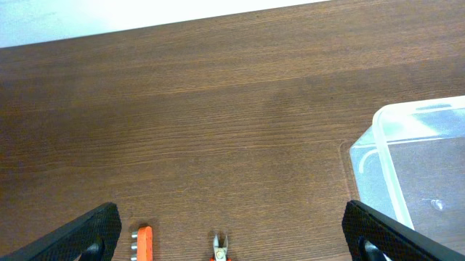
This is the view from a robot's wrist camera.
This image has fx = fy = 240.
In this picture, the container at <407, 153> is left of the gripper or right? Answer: Right
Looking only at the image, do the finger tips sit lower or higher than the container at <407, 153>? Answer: Lower
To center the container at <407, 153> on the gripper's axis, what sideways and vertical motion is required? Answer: Right: 22.3 cm, then down: 8.4 cm
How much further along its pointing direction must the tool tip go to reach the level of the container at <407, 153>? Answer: 18.4 cm
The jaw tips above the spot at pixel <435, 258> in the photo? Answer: Yes
